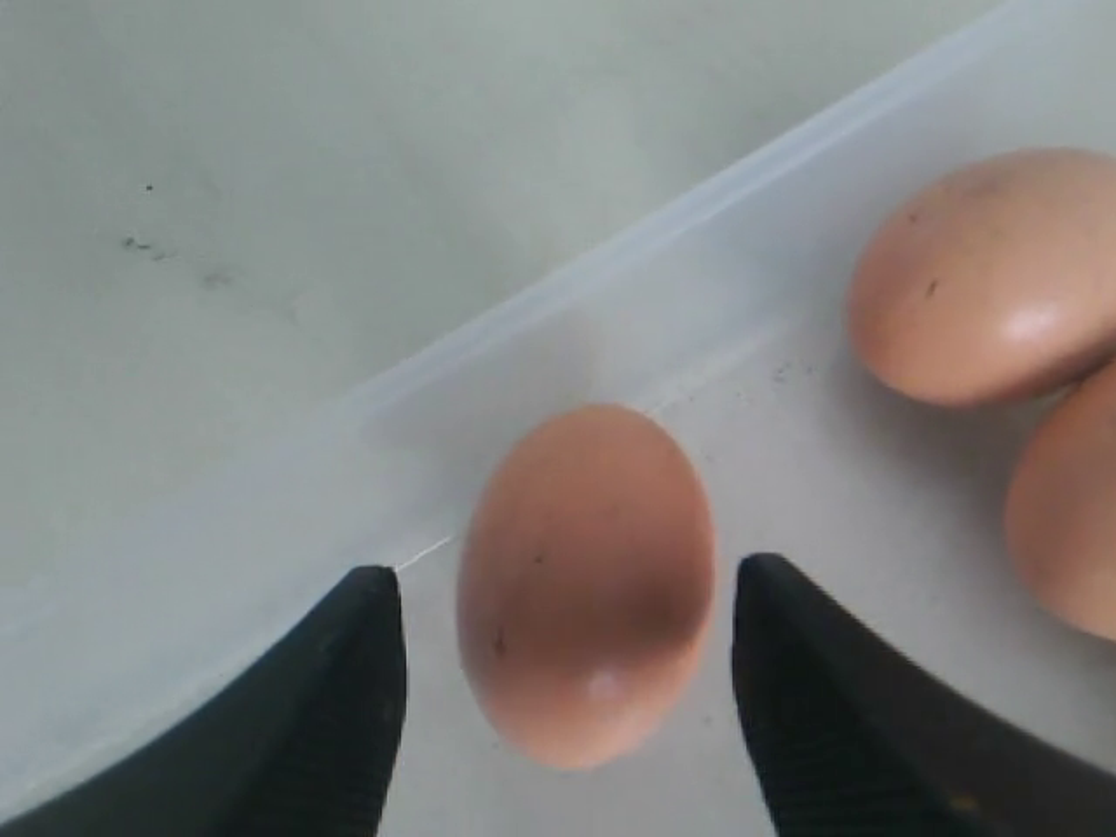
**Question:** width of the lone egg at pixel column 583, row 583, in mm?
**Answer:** For the lone egg at pixel column 583, row 583, the width is 39 millimetres.

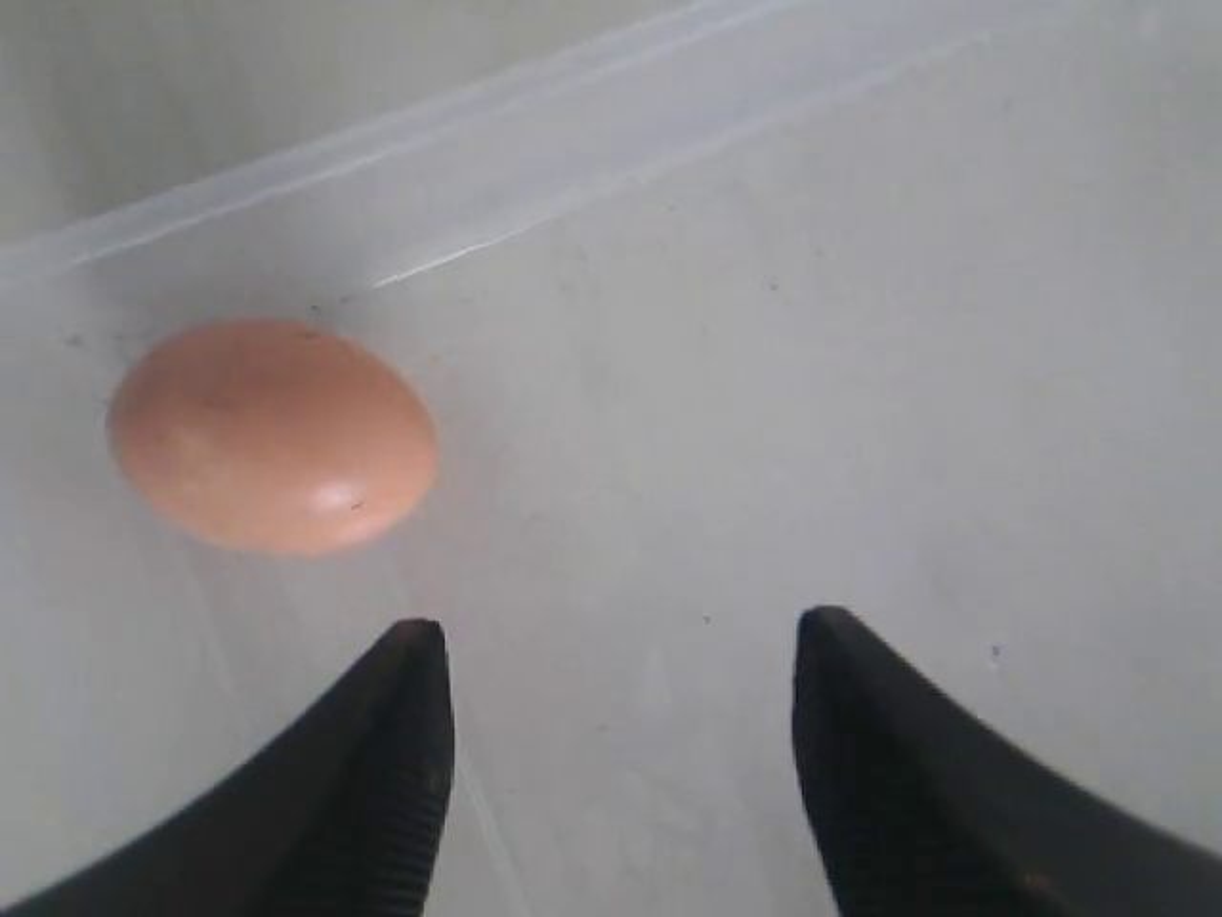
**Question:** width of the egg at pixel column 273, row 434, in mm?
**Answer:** For the egg at pixel column 273, row 434, the width is 56 millimetres.

